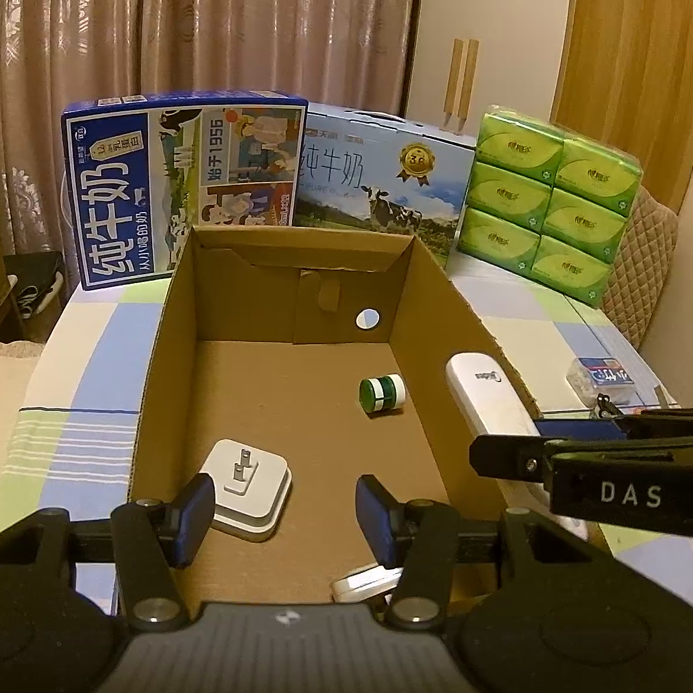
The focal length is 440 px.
Can you tell whether the small green-and-white cylindrical jar is broader than 2 cm? Yes
Which of the open cardboard box and the white plug adapter is at the front, depth-wise? The white plug adapter
Please compute the straight-line distance between the small green-and-white cylindrical jar at (382, 392) and the open cardboard box at (298, 379). Around 8.4 cm
